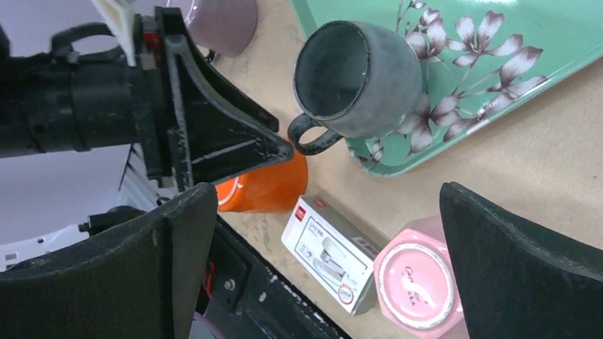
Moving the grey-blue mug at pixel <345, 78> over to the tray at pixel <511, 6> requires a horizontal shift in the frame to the right.
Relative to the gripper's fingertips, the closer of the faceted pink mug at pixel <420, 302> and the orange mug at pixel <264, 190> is the faceted pink mug.
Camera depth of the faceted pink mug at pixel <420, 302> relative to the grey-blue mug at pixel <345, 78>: closer.
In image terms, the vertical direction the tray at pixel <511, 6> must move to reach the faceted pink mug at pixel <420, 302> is down.
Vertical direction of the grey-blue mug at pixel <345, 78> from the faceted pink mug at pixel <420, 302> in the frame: up
